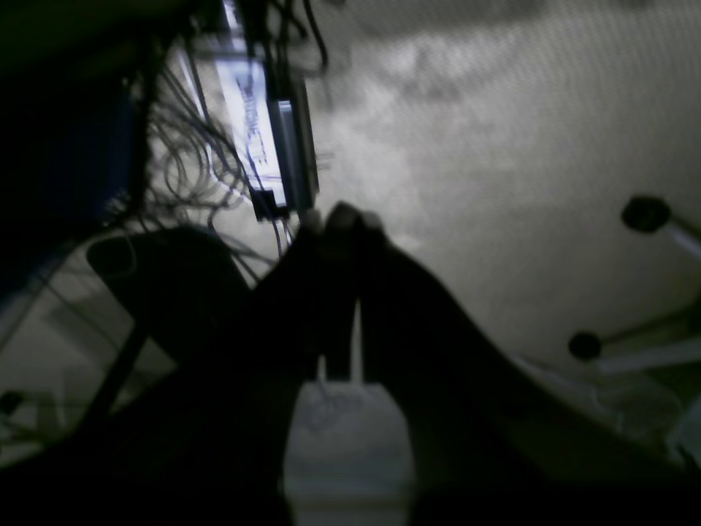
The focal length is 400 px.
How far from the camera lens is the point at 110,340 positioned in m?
0.97

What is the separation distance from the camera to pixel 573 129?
0.65 m

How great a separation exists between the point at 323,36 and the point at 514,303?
2.191 feet

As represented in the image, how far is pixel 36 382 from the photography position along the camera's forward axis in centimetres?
106.6

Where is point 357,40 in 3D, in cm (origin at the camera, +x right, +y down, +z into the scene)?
(1.0, -32.1, 57.7)

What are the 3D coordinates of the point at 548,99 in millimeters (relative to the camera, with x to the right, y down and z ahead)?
(307, -254, 622)

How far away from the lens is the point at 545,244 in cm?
79.7

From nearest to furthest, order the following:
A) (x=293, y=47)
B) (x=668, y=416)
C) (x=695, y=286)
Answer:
1. (x=293, y=47)
2. (x=695, y=286)
3. (x=668, y=416)

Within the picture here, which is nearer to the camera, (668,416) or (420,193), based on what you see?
(420,193)

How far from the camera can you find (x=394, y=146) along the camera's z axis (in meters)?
0.67

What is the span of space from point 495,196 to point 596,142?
6.99 inches

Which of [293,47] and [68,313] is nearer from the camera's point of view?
[293,47]

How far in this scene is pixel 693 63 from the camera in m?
0.59

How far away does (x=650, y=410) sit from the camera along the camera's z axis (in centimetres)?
118.4

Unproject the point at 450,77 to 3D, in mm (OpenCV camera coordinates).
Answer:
(151, -281, 607)

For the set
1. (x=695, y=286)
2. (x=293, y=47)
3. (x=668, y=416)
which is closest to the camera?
(x=293, y=47)

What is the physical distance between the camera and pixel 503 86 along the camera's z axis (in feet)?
2.01

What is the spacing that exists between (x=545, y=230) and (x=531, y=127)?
21.8 cm

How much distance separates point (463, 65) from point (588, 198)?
0.35 m

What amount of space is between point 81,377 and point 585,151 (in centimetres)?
127.5

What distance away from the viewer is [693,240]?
0.75 metres

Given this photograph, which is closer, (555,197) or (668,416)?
(555,197)

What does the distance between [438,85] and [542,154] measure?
221mm
